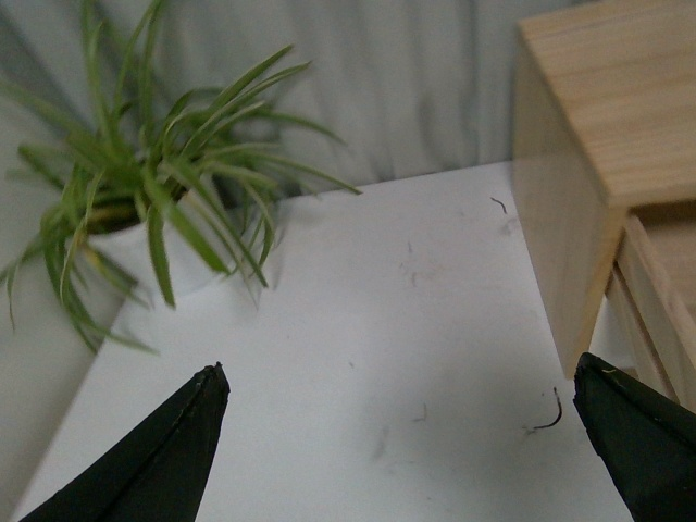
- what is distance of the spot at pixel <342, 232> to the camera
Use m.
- 0.565 metres.
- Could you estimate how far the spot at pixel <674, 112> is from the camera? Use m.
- 0.248 metres.
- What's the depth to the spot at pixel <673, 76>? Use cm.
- 27.1 centimetres.
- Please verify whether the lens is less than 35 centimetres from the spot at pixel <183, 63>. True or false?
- False.
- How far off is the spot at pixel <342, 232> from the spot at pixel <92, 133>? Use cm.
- 34.4 centimetres.
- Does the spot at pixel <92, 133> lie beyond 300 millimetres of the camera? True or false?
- True.
